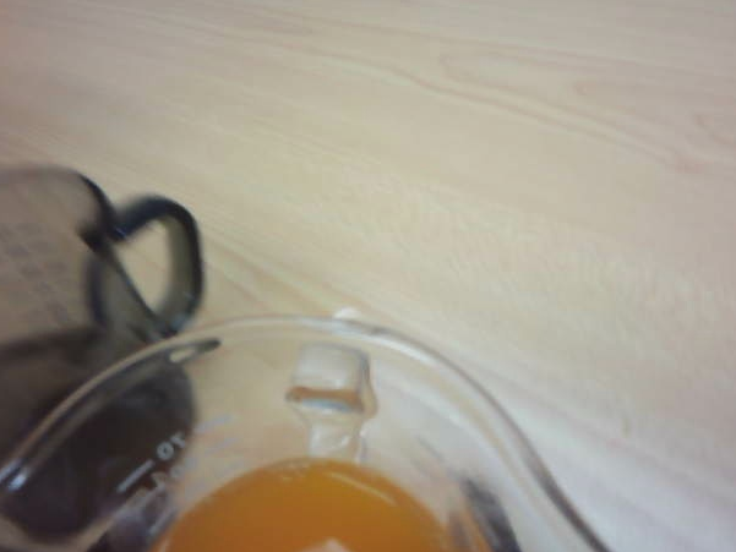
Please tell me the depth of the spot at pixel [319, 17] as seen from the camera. 32.8 cm.
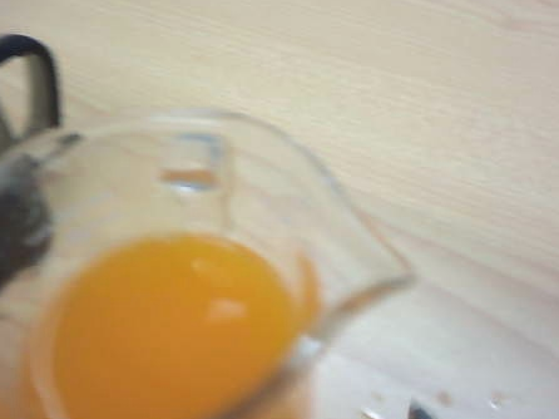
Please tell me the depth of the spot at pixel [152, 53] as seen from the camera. 22.3 cm.
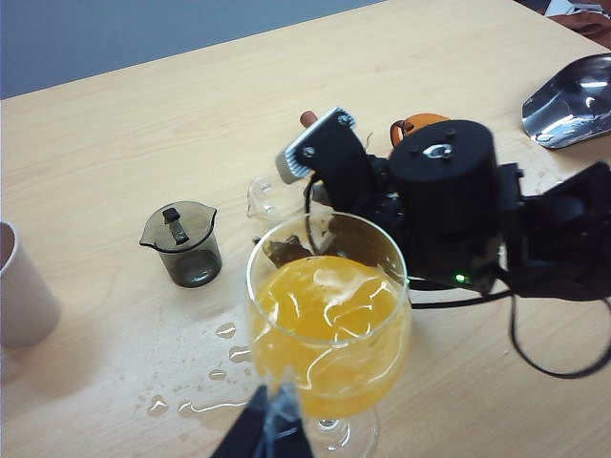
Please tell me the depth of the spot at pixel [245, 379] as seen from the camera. 34.8 cm.
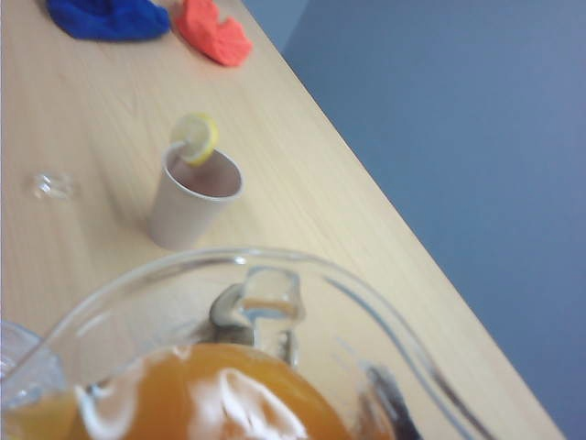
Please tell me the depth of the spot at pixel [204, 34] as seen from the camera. 68.9 cm.
